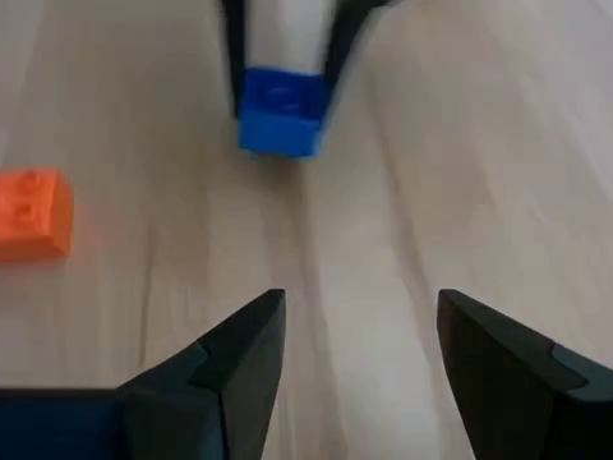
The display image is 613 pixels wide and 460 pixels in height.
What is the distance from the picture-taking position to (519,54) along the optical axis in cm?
26.2

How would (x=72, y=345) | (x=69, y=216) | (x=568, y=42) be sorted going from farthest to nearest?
(x=568, y=42)
(x=69, y=216)
(x=72, y=345)

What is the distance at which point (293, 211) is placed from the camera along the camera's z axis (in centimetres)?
19.1

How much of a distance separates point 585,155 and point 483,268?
0.340 feet

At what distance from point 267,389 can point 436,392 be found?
0.096m

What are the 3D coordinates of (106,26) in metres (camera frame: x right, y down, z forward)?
(-0.115, -0.118, 0.243)

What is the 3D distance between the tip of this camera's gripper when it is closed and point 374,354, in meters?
0.063

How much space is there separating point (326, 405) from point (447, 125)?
159 mm

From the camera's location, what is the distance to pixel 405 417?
0.152 meters

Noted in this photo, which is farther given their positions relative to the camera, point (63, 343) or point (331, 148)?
point (331, 148)

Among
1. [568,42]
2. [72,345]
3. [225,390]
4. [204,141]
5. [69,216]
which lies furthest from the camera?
[568,42]

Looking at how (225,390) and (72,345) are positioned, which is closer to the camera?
(225,390)

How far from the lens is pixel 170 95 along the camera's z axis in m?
0.221

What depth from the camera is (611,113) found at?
0.793 ft

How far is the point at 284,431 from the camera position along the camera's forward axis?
147 mm

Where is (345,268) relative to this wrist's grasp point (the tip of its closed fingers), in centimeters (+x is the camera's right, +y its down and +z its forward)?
(0.2, -0.2, 7.1)

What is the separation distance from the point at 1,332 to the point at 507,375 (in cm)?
17.2

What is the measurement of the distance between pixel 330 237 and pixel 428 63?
0.452 ft

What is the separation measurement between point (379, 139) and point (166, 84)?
11.8 centimetres

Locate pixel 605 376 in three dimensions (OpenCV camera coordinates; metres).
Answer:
(0.045, 0.022, 0.061)

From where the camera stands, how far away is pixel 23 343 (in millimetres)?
155

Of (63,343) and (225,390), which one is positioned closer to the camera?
(225,390)

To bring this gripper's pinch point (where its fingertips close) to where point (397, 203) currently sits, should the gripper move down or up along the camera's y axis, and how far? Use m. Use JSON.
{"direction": "up", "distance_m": 0.032}

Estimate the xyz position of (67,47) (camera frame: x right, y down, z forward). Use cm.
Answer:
(-13.2, -10.0, 23.1)

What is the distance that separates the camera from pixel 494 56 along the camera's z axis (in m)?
0.258

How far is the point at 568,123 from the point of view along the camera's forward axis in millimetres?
235

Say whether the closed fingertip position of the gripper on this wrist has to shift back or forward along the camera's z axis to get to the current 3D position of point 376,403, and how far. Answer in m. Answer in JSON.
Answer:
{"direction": "forward", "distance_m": 0.045}
